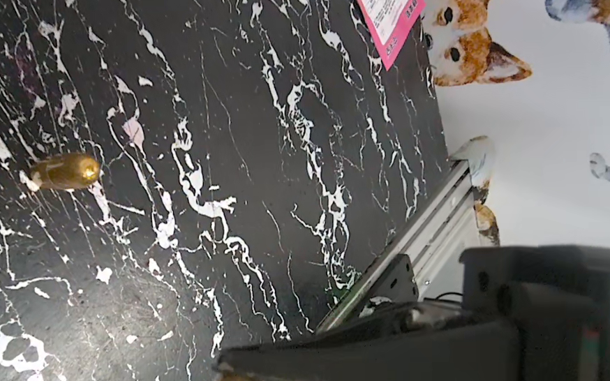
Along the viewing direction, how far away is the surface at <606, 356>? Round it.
12 cm
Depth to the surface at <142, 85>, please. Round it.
34 cm
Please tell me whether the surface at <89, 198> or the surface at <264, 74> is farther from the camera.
the surface at <264, 74>
